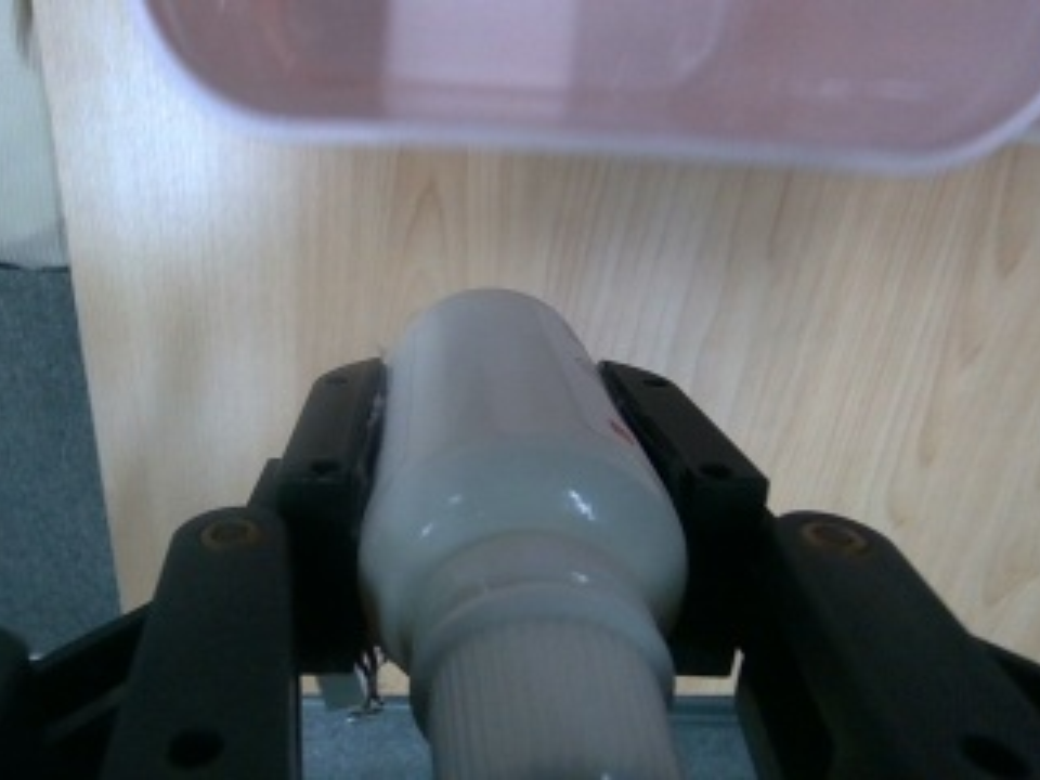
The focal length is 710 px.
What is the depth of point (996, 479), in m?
0.313
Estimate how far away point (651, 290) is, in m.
0.266
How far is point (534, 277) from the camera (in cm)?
26.2
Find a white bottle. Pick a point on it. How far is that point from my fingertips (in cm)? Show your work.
Where the fingertips would meet: pixel (474, 430), depth ~ 11.2 cm
White bottle: pixel (521, 531), depth ~ 6.7 cm
Ahead = object depth - fingertip depth = 6.7 - 11.2 = -4.5 cm
Right of the fingertips ~ 0.1 cm
Down from the fingertips ~ 0.7 cm
Straight-line distance = sqrt(ahead**2 + right**2 + down**2) = sqrt((-4.5)**2 + 0.1**2 + 0.7**2) = 4.6 cm
